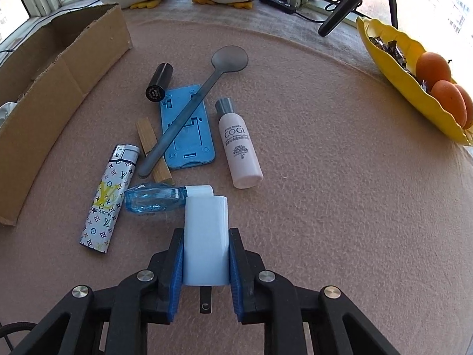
If a tool sweeps the patterned lighter rightward in the camera image, does the patterned lighter get closer to the white bottle seen at x=246, y=173? Answer in JSON.
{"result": "yes"}

Which side edge of the image does the patterned lighter manage to be nearer to than the white bottle seen at x=246, y=173, right or left? Answer in JSON.
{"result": "left"}

